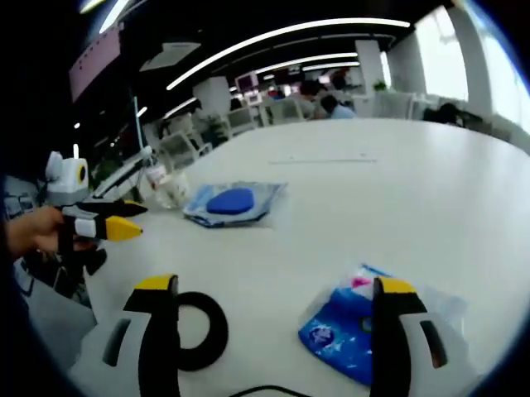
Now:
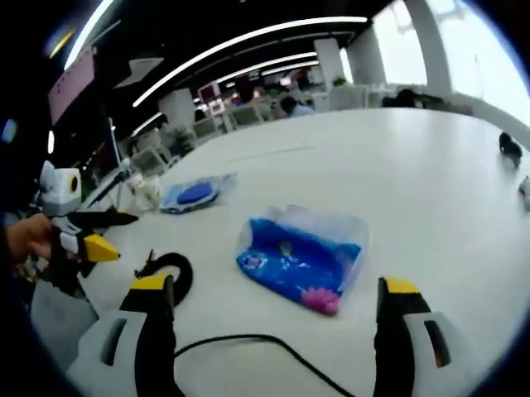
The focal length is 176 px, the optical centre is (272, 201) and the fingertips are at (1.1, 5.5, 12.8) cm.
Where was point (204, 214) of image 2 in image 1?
[243, 235]
